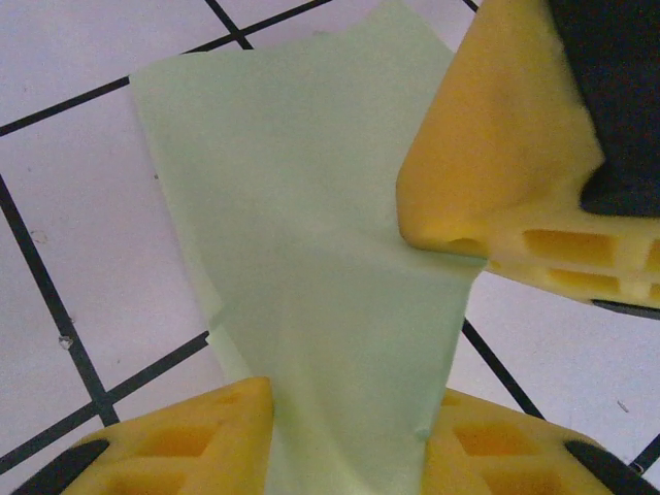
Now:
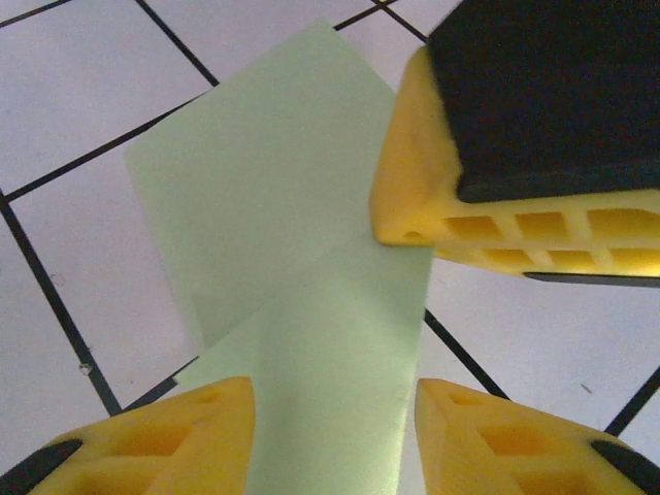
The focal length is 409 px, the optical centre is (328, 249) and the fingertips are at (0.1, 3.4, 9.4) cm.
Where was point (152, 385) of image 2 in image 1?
[141, 366]
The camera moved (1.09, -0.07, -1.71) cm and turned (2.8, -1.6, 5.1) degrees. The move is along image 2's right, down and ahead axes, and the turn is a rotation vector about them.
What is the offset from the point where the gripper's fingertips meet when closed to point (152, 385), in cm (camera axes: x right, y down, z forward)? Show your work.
Same point in image 1: (141, 366)
Lens distortion: small
Corrected for the turn = (141, 366) rotated by (-2.8, 1.6, -5.1) degrees = (164, 402)
Parallax in y = 402 − 385 = 17 px
Pixels from centre = 402 − 249 = 153 px
Depth = (focal length × move down − pixels from centre × move ahead) ÷ parallax = (409 × (-0.07) − 153 × (-1.71)) ÷ 17 = (-28.63 − (-261.63)) ÷ 17 = 233 ÷ 17 = 13.7 cm
Right of the camera = (x − centre x) × depth ÷ focal length = (152 − 328) × 13.7 ÷ 409 = -5.9 cm
Down from the camera = (y − centre y) × depth ÷ focal length = (385 − 249) × 13.7 ÷ 409 = 4.6 cm
From the fingertips = (right, down, depth) − fingertips = (-5.9, 4.6, 13.7) − (0.1, 3.4, 9.4) = (-6.0, 1.2, 4.3) cm
Is that point where the fingertips would close? no
